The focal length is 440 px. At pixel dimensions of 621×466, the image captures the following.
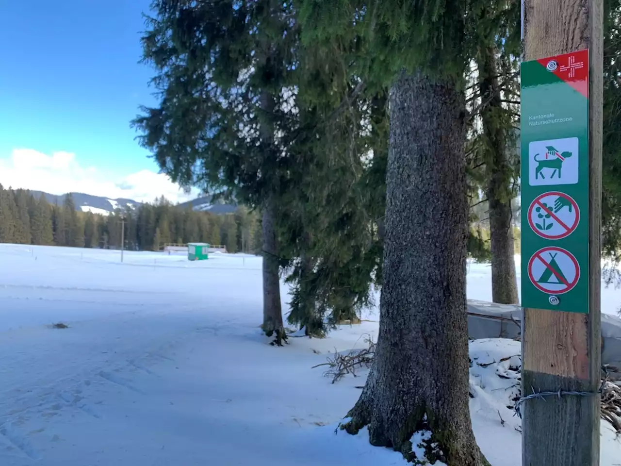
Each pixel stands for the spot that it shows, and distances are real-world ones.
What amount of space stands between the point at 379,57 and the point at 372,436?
8.95 ft

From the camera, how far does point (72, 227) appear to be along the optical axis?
253 ft

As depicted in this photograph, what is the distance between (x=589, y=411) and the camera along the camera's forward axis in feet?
5.43

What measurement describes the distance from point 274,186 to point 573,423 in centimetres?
671

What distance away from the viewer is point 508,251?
7891mm

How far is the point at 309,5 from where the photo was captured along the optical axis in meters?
2.99

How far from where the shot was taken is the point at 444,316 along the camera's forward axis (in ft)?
10.3

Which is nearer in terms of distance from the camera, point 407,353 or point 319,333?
point 407,353

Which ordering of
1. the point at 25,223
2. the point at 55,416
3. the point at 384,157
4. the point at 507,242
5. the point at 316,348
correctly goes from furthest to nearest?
the point at 25,223 → the point at 316,348 → the point at 507,242 → the point at 384,157 → the point at 55,416

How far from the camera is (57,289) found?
18000mm

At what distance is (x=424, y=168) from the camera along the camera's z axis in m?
3.18

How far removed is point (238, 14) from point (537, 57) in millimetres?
7067

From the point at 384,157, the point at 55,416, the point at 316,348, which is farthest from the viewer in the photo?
the point at 316,348

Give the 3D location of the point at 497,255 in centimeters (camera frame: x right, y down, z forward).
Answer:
(337, 40, 788)

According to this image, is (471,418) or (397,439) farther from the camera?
(471,418)

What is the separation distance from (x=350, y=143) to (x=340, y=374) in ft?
12.0

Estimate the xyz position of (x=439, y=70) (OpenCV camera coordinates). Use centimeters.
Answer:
(90, -113, 305)

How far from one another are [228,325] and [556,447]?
10.5 m

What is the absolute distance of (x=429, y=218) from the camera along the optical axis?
3.16 meters

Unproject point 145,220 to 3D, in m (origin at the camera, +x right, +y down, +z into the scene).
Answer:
(-29.60, -2.22, 78.50)

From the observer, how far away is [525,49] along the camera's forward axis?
1.82 metres

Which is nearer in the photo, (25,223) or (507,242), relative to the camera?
(507,242)

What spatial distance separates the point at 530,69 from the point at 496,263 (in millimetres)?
6793
